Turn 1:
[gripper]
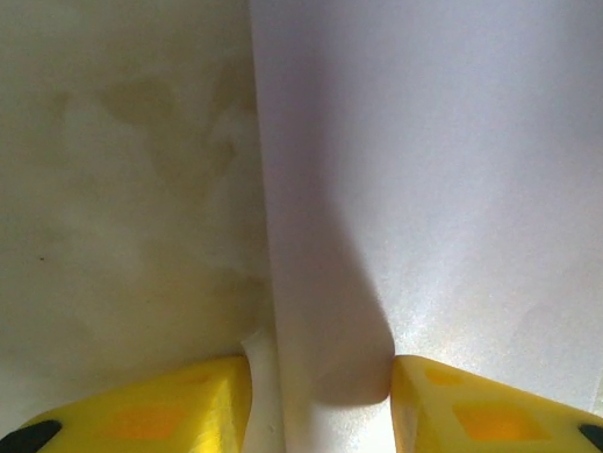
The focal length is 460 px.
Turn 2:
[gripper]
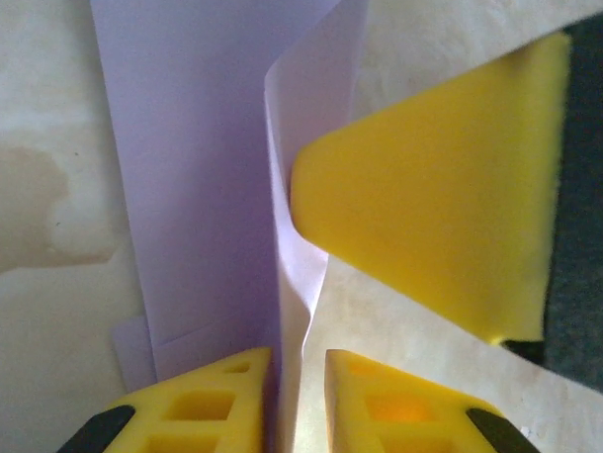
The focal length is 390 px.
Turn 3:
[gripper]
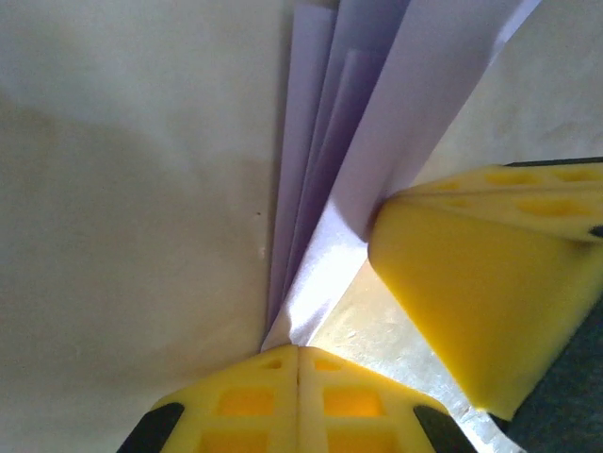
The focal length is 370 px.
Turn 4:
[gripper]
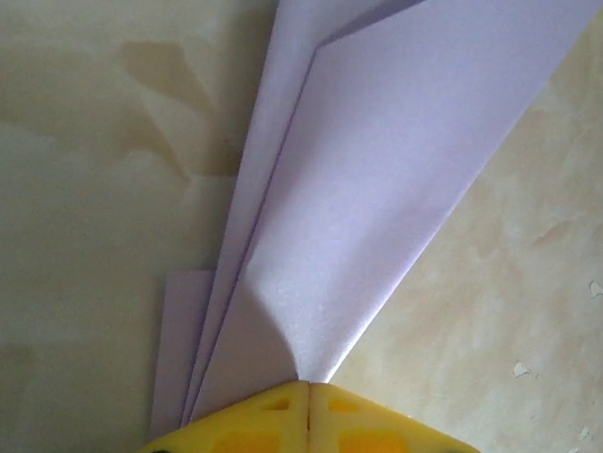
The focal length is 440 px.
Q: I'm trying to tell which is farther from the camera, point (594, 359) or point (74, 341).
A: point (594, 359)
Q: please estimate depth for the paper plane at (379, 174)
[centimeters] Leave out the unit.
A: 8.8
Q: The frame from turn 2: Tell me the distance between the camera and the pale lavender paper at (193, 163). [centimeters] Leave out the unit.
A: 9.2
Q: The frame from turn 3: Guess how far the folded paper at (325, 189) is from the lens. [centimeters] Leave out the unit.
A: 7.6
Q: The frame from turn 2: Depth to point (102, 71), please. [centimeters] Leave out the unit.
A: 8.3
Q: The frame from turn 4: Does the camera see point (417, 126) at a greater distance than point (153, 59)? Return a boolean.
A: true
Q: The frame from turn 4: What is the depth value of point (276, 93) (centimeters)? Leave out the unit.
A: 7.4
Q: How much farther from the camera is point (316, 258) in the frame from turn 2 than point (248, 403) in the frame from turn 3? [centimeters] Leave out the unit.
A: 3.9
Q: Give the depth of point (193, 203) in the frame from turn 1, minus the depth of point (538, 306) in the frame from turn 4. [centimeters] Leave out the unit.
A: -6.9
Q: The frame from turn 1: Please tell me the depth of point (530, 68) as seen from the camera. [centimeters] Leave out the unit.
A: 8.3
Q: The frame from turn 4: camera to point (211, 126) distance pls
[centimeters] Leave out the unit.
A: 7.2
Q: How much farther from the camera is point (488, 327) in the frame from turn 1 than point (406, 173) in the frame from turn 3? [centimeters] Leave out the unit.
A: 2.0
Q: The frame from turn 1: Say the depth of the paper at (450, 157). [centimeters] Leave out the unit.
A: 8.6
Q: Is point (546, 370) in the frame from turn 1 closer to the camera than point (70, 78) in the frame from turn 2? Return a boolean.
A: false
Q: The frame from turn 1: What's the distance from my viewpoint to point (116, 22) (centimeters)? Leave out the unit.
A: 6.3
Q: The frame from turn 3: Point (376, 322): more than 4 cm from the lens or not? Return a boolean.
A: true
